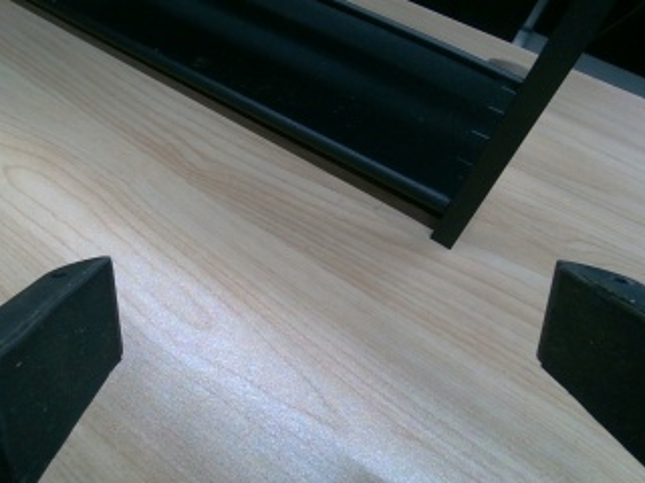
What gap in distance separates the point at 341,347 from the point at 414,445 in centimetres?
4.7

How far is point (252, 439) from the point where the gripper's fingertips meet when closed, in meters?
0.08

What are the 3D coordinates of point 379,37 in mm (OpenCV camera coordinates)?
(49, -178, 384)

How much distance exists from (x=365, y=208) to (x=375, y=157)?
33 millimetres

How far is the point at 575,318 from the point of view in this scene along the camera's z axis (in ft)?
0.28

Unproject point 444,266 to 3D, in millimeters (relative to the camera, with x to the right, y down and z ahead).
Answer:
(64, 13, 239)

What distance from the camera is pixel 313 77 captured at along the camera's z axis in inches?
12.42

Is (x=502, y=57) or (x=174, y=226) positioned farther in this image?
(x=502, y=57)

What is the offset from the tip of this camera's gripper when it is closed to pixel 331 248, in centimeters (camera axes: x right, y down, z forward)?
(0.4, -0.3, 11.7)

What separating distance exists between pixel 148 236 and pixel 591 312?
18.3 cm

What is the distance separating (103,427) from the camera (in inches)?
5.85

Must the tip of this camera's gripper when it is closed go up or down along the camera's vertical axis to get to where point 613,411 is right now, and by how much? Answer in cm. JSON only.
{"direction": "down", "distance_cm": 2.3}

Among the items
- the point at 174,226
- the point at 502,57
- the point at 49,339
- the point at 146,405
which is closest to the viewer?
the point at 49,339

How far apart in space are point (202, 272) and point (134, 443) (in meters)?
0.08

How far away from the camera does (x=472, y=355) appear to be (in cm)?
20.5

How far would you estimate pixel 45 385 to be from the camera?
0.07m

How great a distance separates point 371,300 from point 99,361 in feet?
0.48

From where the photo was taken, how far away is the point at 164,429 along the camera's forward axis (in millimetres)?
153

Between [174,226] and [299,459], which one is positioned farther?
[174,226]

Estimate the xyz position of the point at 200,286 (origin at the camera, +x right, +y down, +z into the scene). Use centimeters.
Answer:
(-5.6, 2.1, 19.6)

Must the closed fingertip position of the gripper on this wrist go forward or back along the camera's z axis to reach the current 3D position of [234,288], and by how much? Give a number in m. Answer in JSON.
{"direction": "forward", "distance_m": 0.086}

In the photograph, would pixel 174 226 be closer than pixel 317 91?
Yes

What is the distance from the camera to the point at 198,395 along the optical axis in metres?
0.16

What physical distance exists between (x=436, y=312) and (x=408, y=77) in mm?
208

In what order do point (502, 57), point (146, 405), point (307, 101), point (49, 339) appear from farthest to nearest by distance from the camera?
point (502, 57), point (307, 101), point (146, 405), point (49, 339)

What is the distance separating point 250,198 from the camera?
0.24 metres

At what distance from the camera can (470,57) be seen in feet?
1.27
